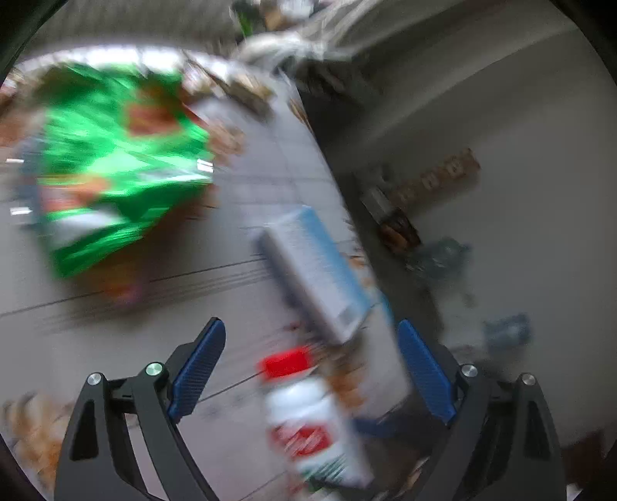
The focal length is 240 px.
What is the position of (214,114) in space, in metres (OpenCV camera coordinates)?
(-0.125, -0.193, 0.255)

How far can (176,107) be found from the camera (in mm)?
193

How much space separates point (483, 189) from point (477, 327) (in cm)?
102.7

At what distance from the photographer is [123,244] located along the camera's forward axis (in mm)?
121

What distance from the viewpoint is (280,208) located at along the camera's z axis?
0.275 meters

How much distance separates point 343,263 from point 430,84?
3.965 ft

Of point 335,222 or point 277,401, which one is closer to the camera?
point 277,401

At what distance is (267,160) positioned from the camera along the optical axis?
0.290 metres

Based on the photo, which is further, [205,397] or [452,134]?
[452,134]

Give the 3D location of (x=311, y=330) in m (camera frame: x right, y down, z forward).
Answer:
(0.003, 0.074, 0.241)

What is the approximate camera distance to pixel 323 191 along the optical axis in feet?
1.127

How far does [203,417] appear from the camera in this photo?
139 millimetres

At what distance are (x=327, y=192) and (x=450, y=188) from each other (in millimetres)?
1477

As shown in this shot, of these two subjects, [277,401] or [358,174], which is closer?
[277,401]

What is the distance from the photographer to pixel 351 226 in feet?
1.176

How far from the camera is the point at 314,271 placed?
22.8 cm

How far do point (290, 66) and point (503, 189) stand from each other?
58.50 inches

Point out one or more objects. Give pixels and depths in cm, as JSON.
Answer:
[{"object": "green wrapper", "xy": [115, 162], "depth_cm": 13.6}, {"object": "bottle", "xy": [308, 420], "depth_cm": 14.1}, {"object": "carton", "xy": [316, 269], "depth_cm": 23.0}]
